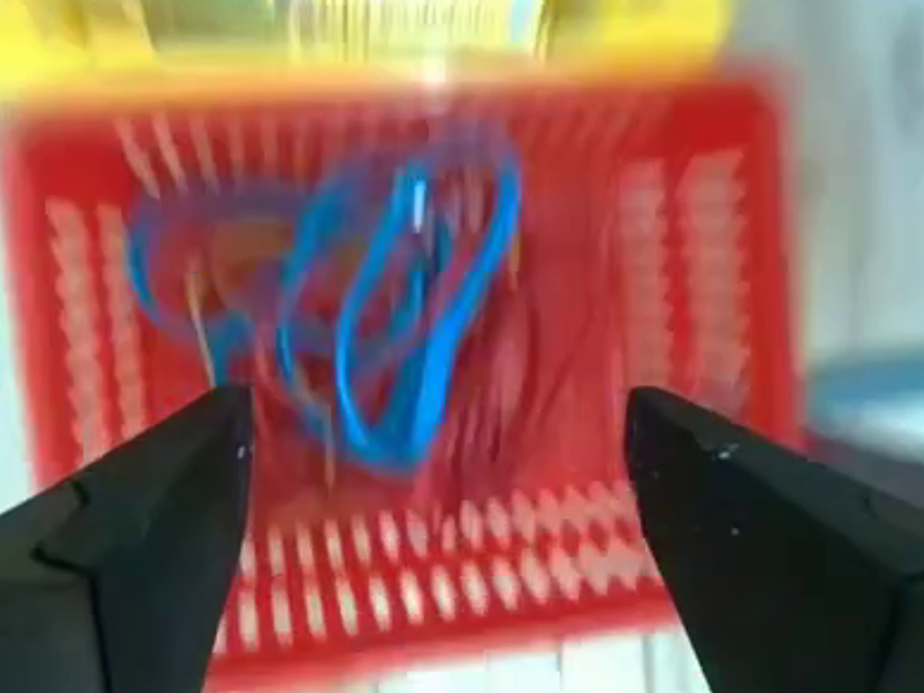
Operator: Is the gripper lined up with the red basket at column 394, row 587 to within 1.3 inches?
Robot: no
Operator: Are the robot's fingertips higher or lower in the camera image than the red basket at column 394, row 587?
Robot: higher
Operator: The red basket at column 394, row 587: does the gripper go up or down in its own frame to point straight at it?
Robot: down
